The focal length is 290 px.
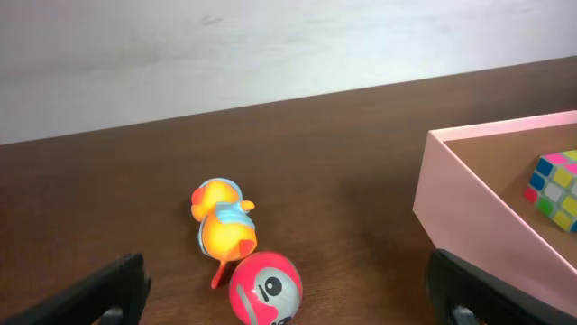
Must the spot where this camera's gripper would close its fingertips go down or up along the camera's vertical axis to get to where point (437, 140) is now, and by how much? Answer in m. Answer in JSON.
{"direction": "up", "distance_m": 0.054}

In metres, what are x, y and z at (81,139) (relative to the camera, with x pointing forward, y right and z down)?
(0.568, -0.408, -0.046)

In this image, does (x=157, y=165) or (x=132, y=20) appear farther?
(x=132, y=20)

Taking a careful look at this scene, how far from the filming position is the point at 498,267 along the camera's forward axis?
7.78 inches

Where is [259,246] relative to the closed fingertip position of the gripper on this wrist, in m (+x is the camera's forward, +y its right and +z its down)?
(0.213, -0.031, 0.053)

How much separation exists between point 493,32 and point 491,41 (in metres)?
0.016

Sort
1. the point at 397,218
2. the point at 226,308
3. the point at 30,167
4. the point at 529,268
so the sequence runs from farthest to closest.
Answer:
1. the point at 30,167
2. the point at 397,218
3. the point at 226,308
4. the point at 529,268

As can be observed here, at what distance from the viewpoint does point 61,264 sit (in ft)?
1.028

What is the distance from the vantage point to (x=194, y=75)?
1.890 ft

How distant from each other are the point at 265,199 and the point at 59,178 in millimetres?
346

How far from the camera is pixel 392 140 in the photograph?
0.450 metres

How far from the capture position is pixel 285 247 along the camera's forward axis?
0.995 ft

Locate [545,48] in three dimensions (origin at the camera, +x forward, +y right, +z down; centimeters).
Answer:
(65.3, 57.7, -25.9)

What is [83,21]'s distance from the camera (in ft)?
1.638

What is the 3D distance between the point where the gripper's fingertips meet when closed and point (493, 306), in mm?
56

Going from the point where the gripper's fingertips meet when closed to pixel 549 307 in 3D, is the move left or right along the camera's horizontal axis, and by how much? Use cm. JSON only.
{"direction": "right", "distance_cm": 5.4}

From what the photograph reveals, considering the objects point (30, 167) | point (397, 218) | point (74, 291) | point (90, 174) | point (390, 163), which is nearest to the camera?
point (74, 291)

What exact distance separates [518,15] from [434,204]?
0.589 metres

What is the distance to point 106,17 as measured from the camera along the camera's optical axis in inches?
19.77

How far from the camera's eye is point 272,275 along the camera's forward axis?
0.218 meters

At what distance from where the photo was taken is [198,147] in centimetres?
49.4

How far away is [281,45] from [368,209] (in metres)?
0.383

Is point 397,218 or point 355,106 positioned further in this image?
point 355,106

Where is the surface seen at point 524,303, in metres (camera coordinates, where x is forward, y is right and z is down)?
(0.060, 0.049, 0.029)

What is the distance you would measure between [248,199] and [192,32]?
352 mm

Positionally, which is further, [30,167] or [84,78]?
[84,78]

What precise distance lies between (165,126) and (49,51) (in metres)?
0.231
